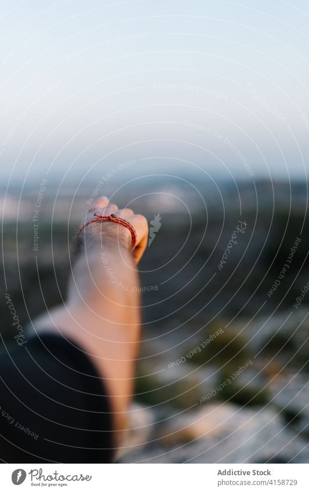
- the red braided bracelet tip-to-tip length: 0.06 m
- the red braided bracelet depth estimate: 0.99 m
